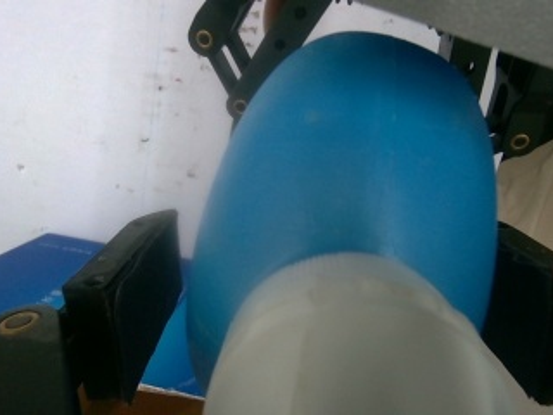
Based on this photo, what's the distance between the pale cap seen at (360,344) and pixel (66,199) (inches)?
14.3 in

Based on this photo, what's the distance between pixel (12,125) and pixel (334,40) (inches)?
13.8 in

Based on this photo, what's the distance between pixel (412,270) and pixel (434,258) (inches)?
0.3 in

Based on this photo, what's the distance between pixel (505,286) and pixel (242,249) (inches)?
2.3 in

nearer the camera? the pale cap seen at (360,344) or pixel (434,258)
The pale cap seen at (360,344)

